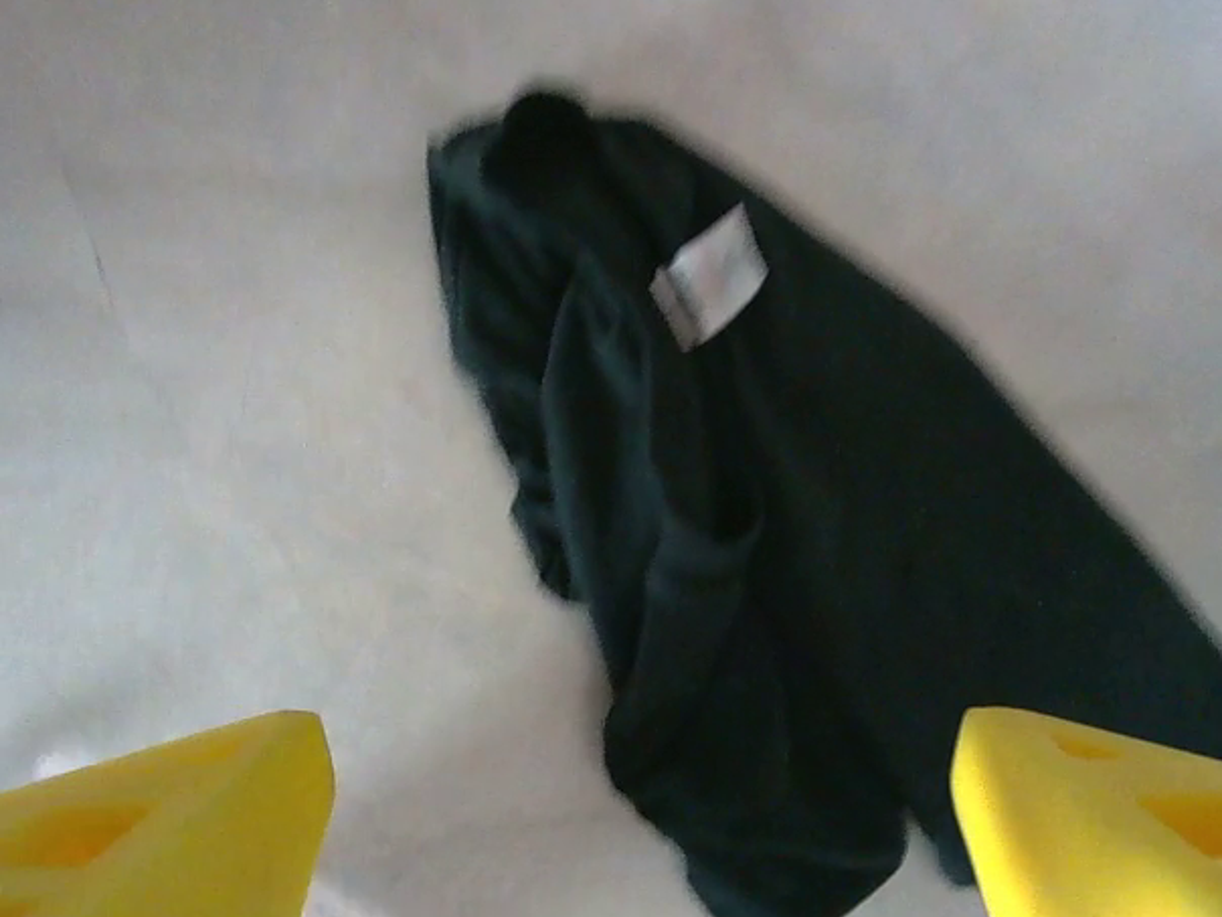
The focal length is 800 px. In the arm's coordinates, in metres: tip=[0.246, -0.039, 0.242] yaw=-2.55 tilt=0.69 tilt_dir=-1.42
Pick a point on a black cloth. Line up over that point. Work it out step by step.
Black cloth: pixel (824, 549)
Going straight down, the gripper lands at: (448, 636)
Gap right in the picture ≈ 0.149 m
Gap up in the picture ≈ 0.031 m
Picture right, in the arm's axes = (cos(yaw), sin(yaw)) = (cos(-2.55), sin(-2.55)) = (-0.830, -0.558)
Picture up, in the arm's axes = (-sin(yaw), cos(yaw)) = (0.558, -0.830)
Move = gap right × picture right + gap up × picture up = 0.149 × (-0.830, -0.558) + 0.031 × (0.558, -0.830) = (-0.106, -0.109) m
Target = tip + move = (0.246, -0.039) + (-0.106, -0.109) = (0.140, -0.148) m
Length of the move = √((-0.106)² + (-0.109)²) = 0.152 m
Lined up to begin with (within 0.02 m)? 0.152 ≥ 0.02, so no
